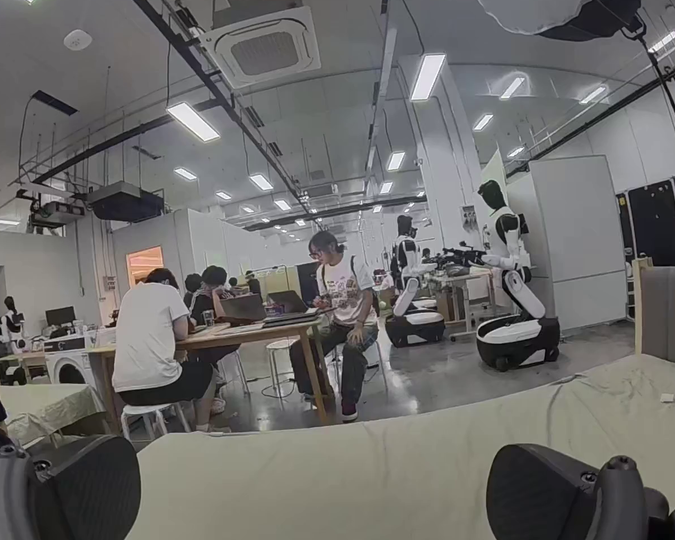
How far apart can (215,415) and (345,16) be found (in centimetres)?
567.0

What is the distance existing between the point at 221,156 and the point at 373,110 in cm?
371.9

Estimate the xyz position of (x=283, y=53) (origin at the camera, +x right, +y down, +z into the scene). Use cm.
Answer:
(-50.1, -219.1, 275.1)

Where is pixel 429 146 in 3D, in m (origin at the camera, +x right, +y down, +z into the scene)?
(1.796, -2.387, 5.815)

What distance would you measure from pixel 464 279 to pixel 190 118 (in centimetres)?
411.2

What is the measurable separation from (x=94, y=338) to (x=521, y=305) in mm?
3408

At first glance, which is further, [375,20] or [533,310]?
[375,20]

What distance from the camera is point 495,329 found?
2570 millimetres

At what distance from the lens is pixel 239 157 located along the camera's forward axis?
23.847 feet

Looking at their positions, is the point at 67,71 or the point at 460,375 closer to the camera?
the point at 460,375

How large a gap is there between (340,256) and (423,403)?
1.22 m

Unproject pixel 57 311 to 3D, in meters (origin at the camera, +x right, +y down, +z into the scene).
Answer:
(-5.834, 0.781, 4.949)

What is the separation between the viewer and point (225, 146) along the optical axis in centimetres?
684.7

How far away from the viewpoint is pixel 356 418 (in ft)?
6.61

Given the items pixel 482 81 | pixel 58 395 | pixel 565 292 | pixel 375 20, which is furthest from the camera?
pixel 482 81

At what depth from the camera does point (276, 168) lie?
6.94m

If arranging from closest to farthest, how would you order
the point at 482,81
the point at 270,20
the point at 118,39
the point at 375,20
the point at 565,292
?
the point at 270,20
the point at 565,292
the point at 118,39
the point at 375,20
the point at 482,81

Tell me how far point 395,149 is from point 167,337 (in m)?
7.02

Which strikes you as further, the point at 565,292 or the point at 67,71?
the point at 67,71

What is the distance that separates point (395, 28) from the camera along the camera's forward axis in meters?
3.58

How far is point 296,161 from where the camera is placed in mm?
8413

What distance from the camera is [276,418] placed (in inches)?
85.34

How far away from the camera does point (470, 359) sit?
2.83 m
